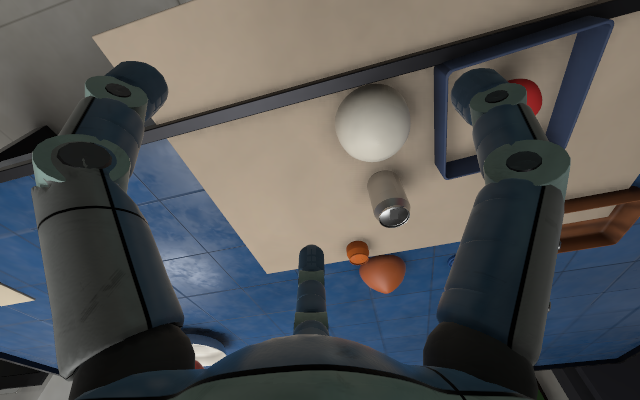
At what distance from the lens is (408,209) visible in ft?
1.334

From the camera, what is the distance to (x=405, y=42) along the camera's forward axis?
1.068 feet

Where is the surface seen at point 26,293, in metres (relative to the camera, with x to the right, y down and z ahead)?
(-0.839, 0.267, 0.731)

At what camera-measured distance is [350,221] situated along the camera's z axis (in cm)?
55.0

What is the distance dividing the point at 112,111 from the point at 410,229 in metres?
0.570

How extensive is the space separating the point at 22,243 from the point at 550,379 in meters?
4.248

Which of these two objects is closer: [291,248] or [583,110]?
[583,110]

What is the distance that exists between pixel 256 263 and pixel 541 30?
0.668 meters

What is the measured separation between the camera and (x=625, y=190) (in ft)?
1.654

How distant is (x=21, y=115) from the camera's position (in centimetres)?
116.2

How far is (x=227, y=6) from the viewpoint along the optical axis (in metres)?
0.296

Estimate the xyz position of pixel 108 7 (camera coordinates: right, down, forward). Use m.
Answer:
(-0.751, -0.684, 0.908)

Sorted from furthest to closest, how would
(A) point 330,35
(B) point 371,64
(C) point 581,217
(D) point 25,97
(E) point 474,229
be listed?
1. (D) point 25,97
2. (C) point 581,217
3. (B) point 371,64
4. (A) point 330,35
5. (E) point 474,229

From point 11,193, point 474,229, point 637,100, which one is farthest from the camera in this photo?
point 11,193

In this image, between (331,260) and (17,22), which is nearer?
(331,260)

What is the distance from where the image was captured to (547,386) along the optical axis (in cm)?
283.4

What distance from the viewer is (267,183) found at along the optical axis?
474 millimetres

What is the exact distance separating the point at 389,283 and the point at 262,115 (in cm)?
48.6

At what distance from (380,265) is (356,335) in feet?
1.740

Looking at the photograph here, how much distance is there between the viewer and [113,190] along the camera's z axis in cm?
6.0

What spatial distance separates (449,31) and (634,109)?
34.0 centimetres

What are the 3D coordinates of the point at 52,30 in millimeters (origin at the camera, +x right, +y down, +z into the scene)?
(-994, -630, 950)

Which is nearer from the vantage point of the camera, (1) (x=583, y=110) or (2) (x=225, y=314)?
(1) (x=583, y=110)
